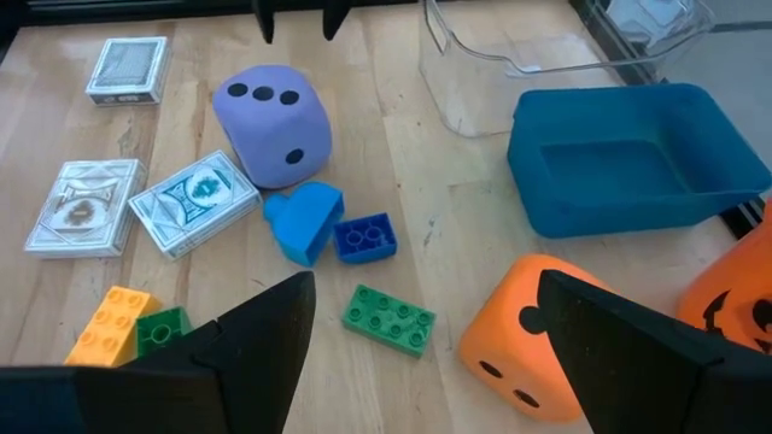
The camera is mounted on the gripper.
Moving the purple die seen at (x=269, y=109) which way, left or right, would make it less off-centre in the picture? right
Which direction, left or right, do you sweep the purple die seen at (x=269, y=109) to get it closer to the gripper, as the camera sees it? right
